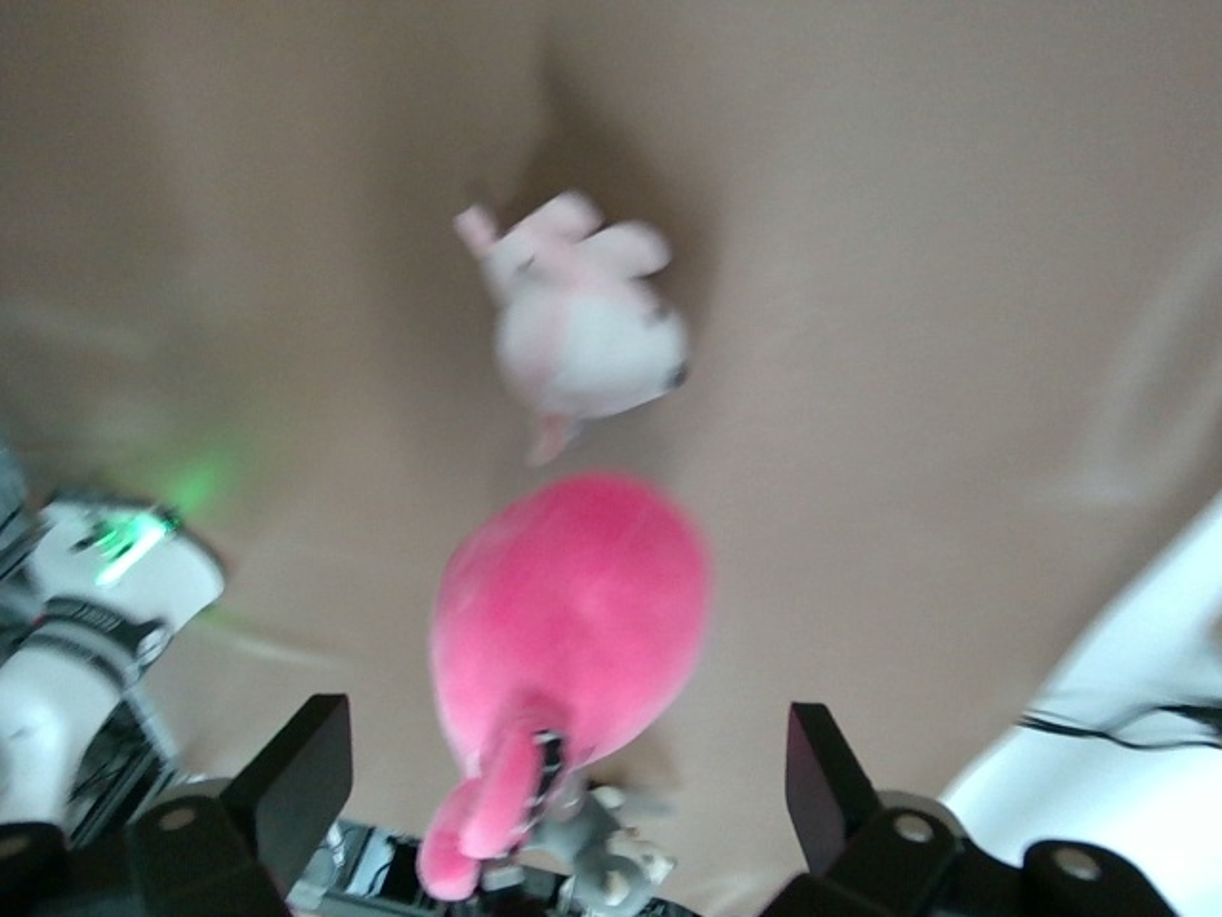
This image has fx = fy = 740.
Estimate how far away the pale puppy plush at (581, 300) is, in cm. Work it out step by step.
Real size ~ 15.5 cm
Opposite edges: (550, 200), (617, 413)
Size in the image = sqrt((617 - 550)**2 + (413 - 200)**2) = 223 px
Depth = focal length * real size / size in the image = 740 * 15.5 / 223 = 51.4 cm
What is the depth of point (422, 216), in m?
0.563
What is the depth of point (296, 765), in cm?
12.7
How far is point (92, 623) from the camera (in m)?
0.783
